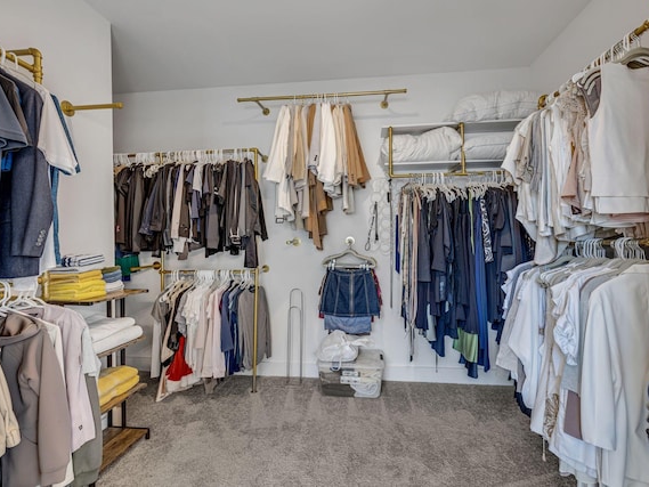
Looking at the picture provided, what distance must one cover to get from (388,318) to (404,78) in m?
2.13

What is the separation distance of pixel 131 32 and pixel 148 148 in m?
1.13

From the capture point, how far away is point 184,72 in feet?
9.60

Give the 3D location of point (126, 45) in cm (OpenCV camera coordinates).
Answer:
(-146, -146, 252)

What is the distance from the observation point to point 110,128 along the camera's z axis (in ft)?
7.36

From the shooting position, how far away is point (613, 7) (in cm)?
187

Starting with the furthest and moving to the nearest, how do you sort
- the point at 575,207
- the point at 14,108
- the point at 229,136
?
1. the point at 229,136
2. the point at 575,207
3. the point at 14,108

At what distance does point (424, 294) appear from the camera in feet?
8.25

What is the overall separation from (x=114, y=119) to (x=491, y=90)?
3.49 meters

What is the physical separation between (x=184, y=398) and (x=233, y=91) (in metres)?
2.68

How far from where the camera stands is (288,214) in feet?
9.06

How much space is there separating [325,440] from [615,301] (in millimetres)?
1701

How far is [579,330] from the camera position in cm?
138

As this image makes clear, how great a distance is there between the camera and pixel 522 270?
2.04 metres

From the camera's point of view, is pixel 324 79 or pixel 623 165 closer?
pixel 623 165

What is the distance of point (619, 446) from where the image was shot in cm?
124

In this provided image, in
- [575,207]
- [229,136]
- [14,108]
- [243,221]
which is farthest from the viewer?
[229,136]

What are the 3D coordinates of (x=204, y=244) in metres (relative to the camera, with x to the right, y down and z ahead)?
(-0.95, 0.01, 2.72)

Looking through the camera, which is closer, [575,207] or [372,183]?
[575,207]

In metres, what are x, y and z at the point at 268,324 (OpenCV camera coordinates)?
(-0.49, 0.71, 3.00)

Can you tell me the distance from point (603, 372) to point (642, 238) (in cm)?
57

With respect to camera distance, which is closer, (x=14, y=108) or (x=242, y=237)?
(x=14, y=108)

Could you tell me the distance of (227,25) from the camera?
2299 millimetres
